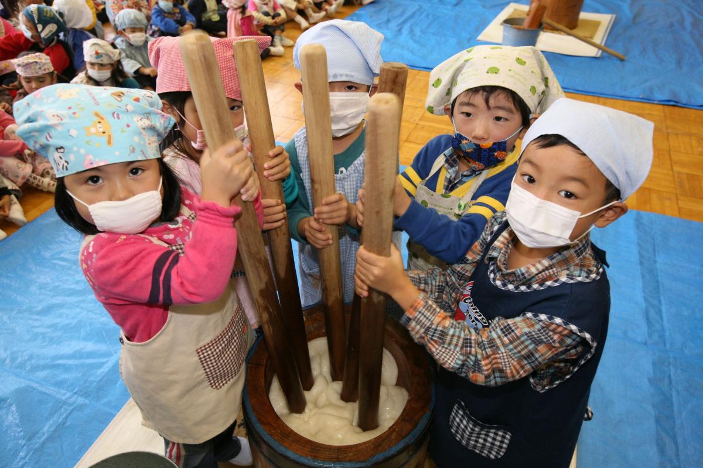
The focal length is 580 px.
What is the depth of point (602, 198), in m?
0.839
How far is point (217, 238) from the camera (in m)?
0.826
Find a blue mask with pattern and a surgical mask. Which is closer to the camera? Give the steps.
Blue mask with pattern: pixel (481, 151), depth ≈ 108.0 cm
Surgical mask: pixel (542, 219), depth ≈ 85.3 cm
Depths: 85.3 < 108.0
Closer to the camera: surgical mask
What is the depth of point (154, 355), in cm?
95.3
